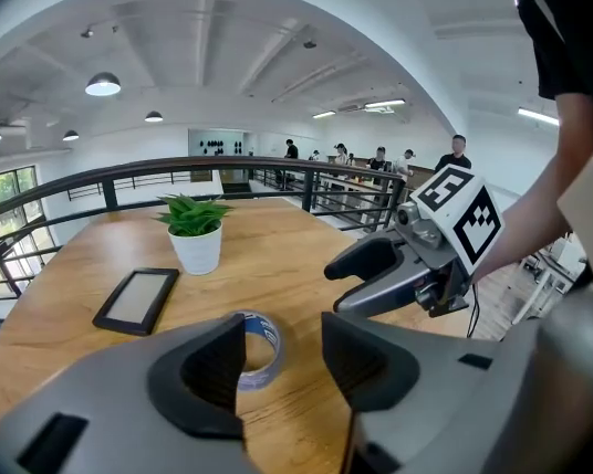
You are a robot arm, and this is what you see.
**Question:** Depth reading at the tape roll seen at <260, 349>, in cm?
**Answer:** 20 centimetres

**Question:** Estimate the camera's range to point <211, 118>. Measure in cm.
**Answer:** 417 centimetres

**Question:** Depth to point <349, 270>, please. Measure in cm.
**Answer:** 22 centimetres

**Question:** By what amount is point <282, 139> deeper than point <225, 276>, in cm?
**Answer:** 520 centimetres

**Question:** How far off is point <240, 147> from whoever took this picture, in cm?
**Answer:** 517 centimetres

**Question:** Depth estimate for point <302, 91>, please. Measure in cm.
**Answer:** 414 centimetres

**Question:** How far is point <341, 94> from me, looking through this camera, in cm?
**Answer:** 409 centimetres

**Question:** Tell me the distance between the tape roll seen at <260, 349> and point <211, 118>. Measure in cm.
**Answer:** 611 centimetres

